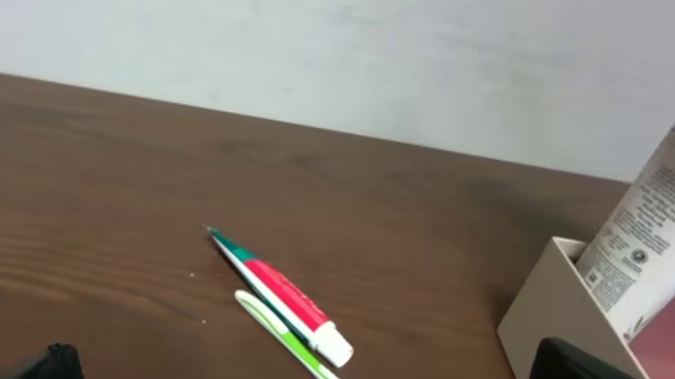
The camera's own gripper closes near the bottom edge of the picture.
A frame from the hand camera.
What's the depth to the red-green toothpaste at (284, 298)?

0.322m.

Where does the red-green toothpaste at (284, 298) sit laterally compared with the fingertips?

Left by 0.008m.

